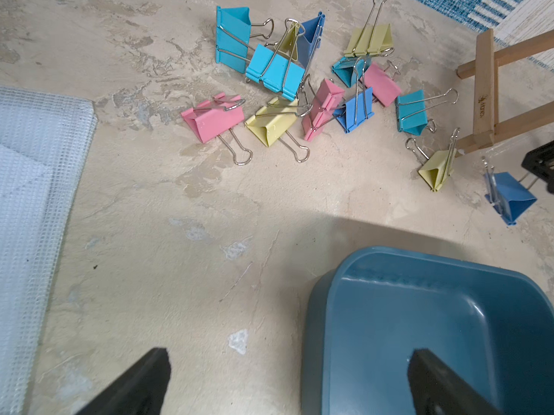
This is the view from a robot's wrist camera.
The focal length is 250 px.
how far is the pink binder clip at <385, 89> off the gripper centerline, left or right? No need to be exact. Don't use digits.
Twelve centimetres right.
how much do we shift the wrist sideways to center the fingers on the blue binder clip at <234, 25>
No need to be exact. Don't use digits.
Five centimetres left.
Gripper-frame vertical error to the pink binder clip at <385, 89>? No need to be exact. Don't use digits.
Eight centimetres up.
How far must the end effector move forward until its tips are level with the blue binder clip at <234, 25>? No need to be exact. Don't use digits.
Twenty-two centimetres.
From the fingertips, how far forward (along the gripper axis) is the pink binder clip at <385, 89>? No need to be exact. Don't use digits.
Twenty-nine centimetres.
